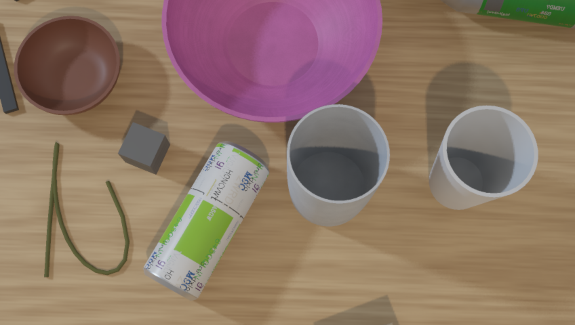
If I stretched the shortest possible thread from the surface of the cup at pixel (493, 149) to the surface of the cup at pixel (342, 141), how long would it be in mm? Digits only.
43
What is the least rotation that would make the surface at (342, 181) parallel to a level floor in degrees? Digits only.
0
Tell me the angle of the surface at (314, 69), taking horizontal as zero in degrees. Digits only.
34
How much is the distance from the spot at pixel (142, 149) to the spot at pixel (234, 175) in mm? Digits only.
91
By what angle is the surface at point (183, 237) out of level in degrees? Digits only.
12
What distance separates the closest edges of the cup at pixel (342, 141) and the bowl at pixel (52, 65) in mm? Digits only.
177
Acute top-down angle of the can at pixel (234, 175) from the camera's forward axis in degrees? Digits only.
27
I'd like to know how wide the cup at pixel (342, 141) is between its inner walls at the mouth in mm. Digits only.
74
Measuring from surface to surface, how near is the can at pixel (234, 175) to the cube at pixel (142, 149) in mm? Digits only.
41
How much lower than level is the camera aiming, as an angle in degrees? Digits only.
75
